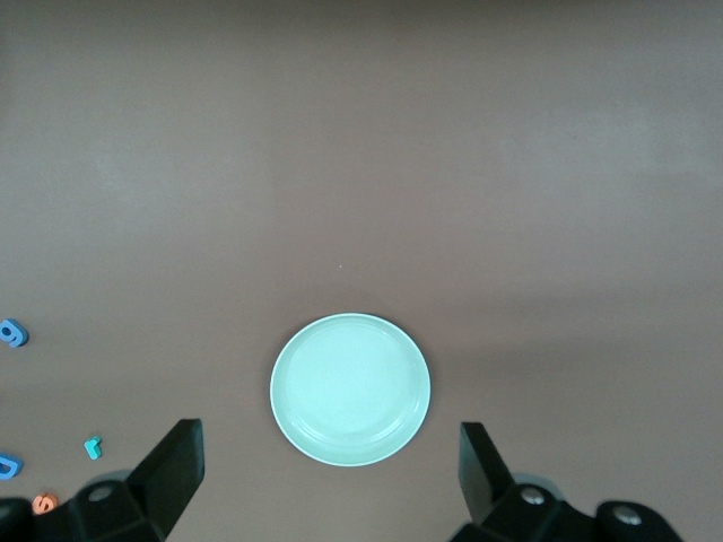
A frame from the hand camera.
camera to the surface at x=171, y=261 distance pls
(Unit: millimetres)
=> Approx. 535mm.
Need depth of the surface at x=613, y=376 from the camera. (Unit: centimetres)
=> Approx. 57.6cm.
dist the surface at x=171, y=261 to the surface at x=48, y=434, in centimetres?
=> Approx. 27.9cm.
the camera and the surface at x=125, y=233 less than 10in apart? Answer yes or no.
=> No.
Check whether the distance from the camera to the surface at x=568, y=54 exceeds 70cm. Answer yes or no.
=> No.
